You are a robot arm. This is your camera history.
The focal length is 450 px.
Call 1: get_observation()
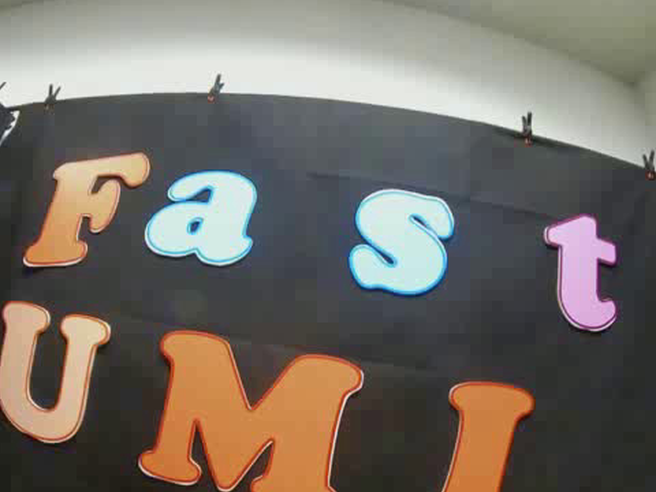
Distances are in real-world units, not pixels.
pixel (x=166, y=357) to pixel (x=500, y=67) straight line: 67.6 inches.
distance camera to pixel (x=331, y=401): 27.7 inches.
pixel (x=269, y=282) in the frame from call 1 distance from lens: 32.4 inches.
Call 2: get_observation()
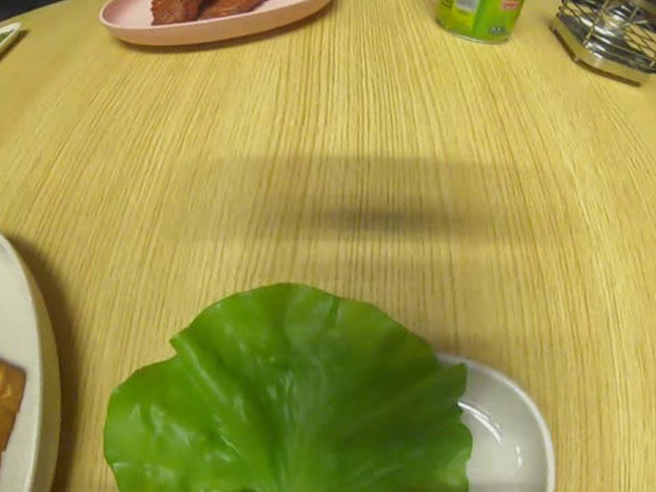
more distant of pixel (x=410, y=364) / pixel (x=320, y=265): Pixel (x=320, y=265).
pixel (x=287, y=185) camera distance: 8.7 inches.
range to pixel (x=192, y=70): 11.3 inches.
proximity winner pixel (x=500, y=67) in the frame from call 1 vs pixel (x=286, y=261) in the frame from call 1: Pixel (x=286, y=261) in the frame from call 1.
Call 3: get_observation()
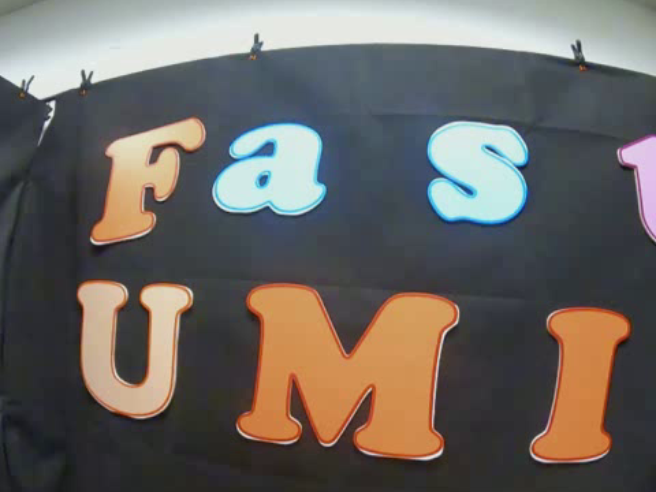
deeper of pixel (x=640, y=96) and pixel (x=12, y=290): Pixel (x=12, y=290).
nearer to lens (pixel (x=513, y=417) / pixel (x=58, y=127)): Pixel (x=513, y=417).
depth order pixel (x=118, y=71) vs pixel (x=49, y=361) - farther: Pixel (x=118, y=71).
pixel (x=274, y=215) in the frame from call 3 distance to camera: 34.0 inches.
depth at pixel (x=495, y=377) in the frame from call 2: 6.0 inches.
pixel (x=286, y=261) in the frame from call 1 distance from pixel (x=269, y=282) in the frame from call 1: 2.2 inches.
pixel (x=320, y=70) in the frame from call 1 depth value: 57.9 inches.
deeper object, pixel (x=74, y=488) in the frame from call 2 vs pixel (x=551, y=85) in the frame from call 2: Pixel (x=551, y=85) in the frame from call 2.
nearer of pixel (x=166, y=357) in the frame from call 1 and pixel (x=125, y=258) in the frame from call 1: Pixel (x=166, y=357) in the frame from call 1.
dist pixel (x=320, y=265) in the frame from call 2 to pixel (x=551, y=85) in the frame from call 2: 9.7 inches.
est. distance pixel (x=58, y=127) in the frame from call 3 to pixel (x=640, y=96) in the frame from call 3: 60.3 inches.
